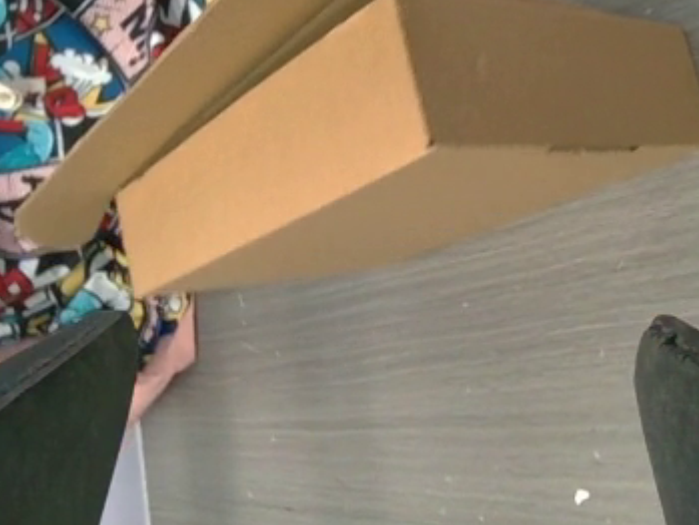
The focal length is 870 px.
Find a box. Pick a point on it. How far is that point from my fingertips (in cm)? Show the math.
Where the fingertips would meet: at (378, 332), depth: about 14.9 cm
Box: at (385, 105), depth: about 30.7 cm
Forward = object depth - fingertip depth = 30.7 - 14.9 = 15.8 cm
Right of the fingertips: about -0.1 cm
Down from the fingertips: about -6.1 cm
Total distance = sqrt(forward^2 + right^2 + down^2) = sqrt(15.8^2 + (-0.1)^2 + (-6.1)^2) = 16.9 cm
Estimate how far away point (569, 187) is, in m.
0.427
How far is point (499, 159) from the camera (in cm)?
33.0
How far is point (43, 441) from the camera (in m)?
0.112
